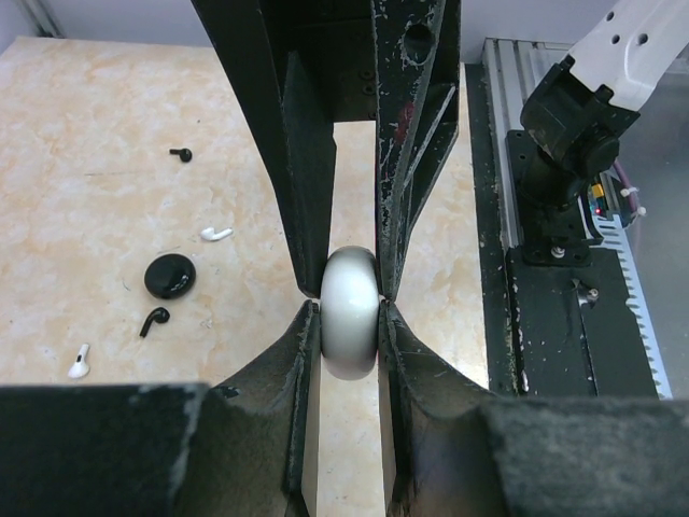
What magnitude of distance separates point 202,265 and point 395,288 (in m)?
0.339

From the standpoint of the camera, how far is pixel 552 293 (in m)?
0.418

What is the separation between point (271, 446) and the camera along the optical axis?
0.062 metres

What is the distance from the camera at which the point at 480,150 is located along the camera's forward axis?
547 millimetres

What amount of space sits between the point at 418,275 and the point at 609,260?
202 mm

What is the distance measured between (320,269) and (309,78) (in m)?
0.068

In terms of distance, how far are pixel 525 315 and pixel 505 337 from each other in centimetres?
3.0

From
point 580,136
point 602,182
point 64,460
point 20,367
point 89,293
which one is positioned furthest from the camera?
point 602,182

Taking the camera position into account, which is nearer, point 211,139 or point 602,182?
point 602,182

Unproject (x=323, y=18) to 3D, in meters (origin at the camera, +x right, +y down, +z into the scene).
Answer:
(-0.008, -0.076, 0.131)

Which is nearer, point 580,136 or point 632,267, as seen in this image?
point 580,136

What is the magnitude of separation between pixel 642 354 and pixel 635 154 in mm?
277

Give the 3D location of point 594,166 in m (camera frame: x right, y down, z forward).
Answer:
(0.221, -0.084, 0.376)

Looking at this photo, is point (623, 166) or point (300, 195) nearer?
point (300, 195)

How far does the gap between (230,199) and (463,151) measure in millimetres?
291

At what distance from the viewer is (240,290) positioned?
423mm

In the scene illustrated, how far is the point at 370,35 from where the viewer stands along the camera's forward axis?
13.8cm

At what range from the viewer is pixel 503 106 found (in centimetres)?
57.1

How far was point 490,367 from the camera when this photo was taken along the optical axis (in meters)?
0.386

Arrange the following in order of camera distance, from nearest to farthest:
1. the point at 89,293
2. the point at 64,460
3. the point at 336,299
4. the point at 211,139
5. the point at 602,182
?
the point at 64,460
the point at 336,299
the point at 89,293
the point at 602,182
the point at 211,139

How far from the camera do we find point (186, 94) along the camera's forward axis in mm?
586

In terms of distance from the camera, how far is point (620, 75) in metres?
0.330

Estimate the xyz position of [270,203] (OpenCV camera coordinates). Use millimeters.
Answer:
(-91, -64, 483)
